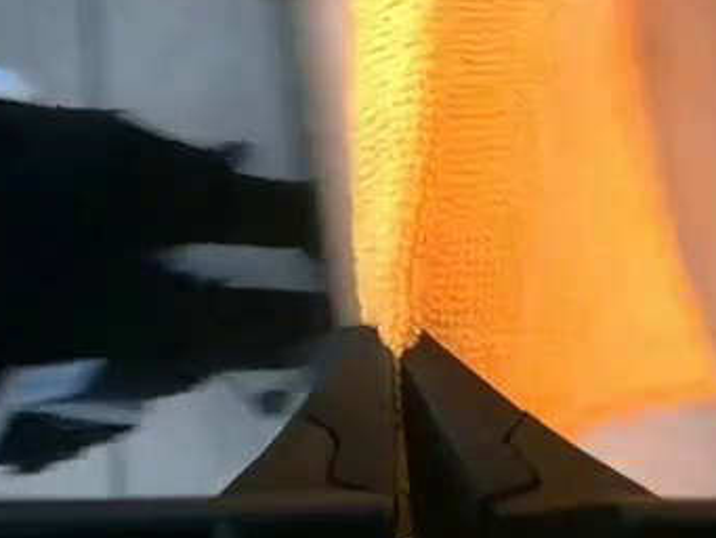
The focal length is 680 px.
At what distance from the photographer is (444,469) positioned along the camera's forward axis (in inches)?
2.95

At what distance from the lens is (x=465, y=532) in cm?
7.0

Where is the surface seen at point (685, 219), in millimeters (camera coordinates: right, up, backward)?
(114, 17, -239)

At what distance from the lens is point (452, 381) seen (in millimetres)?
86

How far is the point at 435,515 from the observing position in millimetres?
81

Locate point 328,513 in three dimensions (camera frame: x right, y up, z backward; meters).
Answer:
(-0.002, -0.013, -0.036)

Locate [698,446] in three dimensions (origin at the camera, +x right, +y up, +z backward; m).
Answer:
(0.116, -0.060, -0.237)

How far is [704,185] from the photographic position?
0.235 metres

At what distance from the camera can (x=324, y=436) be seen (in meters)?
0.070

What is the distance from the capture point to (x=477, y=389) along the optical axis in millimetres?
83

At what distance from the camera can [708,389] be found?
0.232 metres

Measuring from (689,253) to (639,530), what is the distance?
223 mm

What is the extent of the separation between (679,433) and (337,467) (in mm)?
213

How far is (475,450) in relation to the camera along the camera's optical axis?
0.069 m
